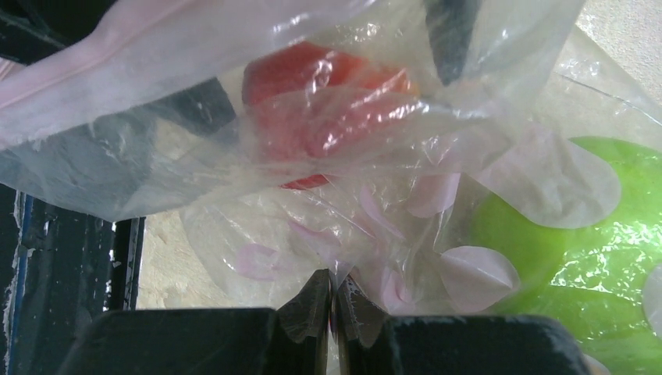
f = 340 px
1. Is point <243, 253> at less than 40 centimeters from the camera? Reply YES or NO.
YES.
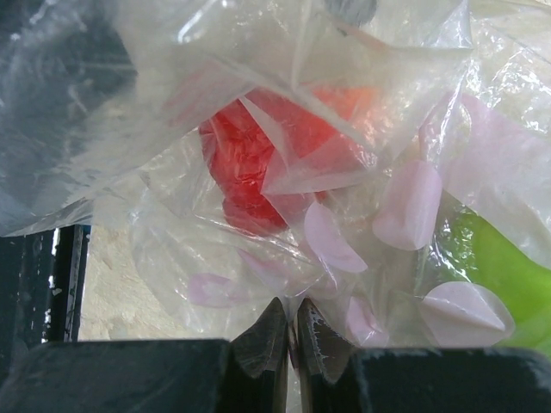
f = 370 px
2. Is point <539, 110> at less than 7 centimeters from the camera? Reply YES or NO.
NO.
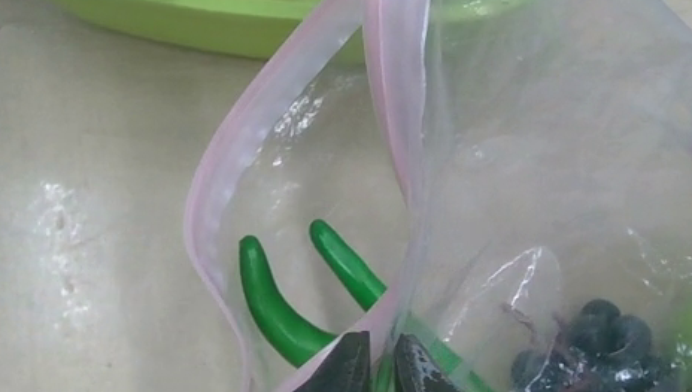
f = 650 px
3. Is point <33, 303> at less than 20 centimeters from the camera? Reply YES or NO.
NO.
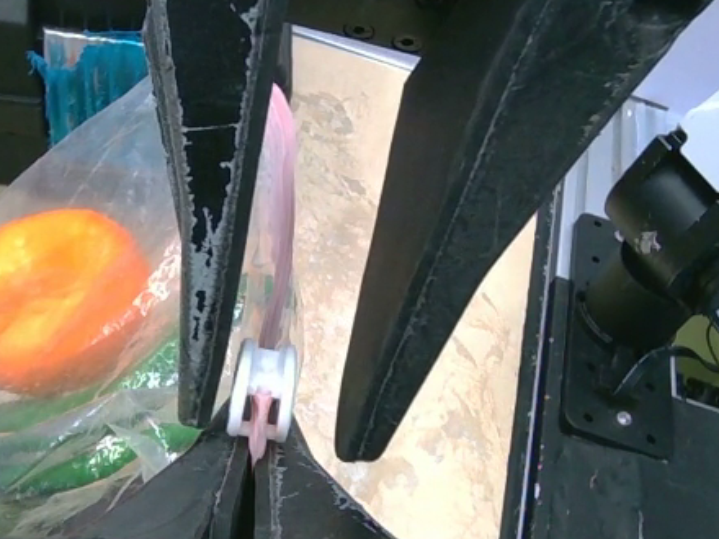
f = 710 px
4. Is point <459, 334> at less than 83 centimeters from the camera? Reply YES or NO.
YES.
